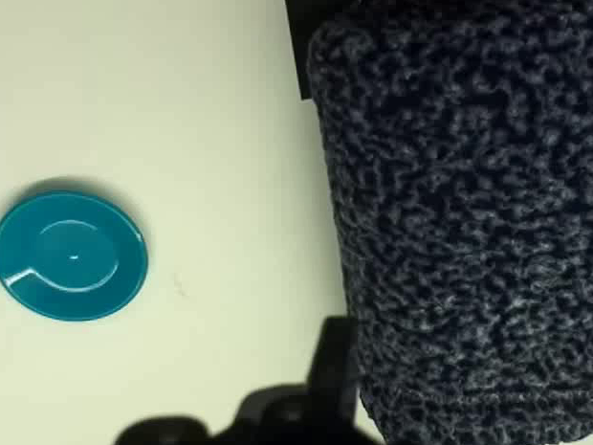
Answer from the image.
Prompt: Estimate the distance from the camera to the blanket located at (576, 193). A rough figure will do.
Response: 384 millimeters.

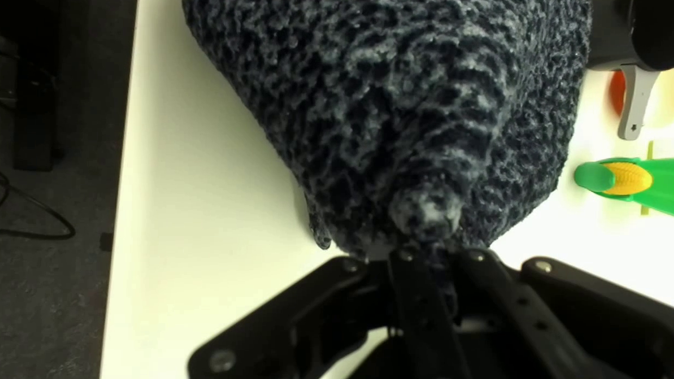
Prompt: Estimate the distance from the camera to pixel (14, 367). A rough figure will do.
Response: 1030 millimeters.

